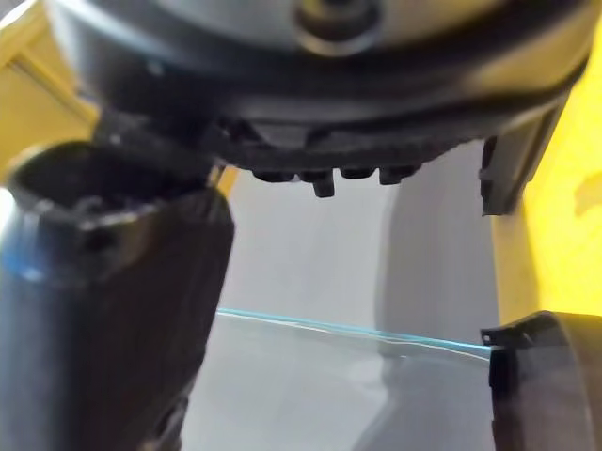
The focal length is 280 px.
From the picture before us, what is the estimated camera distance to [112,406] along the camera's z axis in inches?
1.77

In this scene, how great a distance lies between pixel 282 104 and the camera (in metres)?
0.05

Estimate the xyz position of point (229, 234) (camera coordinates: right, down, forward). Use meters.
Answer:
(-0.016, 0.001, 0.060)

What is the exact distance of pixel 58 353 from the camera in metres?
0.04

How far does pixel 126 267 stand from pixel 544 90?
0.07 m

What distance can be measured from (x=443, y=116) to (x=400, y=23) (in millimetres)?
16

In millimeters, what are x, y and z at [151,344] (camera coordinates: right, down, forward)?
(-26, 19, 48)

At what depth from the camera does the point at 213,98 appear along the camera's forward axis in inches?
1.77

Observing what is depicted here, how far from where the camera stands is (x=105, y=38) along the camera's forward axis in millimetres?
39

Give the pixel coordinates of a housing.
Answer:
[531, 377]

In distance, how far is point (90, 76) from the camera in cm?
4.3

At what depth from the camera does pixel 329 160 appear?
0.201 ft

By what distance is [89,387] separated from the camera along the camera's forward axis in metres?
0.04

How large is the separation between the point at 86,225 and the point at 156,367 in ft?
0.09

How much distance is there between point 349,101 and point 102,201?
4.0 cm
